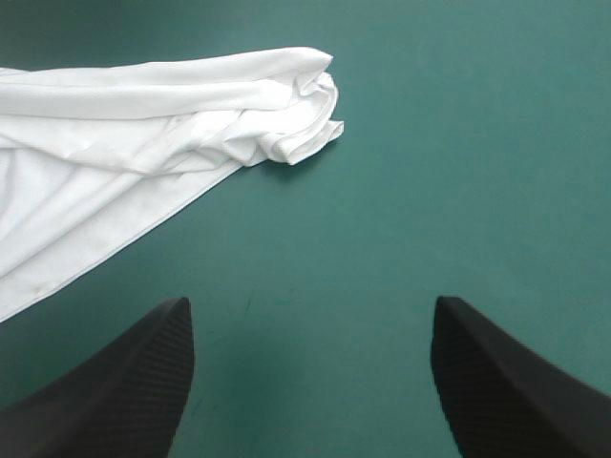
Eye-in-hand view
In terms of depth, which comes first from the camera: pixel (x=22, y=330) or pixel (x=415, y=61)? pixel (x=22, y=330)
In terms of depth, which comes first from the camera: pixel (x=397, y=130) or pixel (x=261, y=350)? pixel (x=261, y=350)
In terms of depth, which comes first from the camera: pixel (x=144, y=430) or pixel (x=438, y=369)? pixel (x=144, y=430)
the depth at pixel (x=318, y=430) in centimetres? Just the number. 37
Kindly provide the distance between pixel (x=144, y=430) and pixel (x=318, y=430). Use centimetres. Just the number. 31
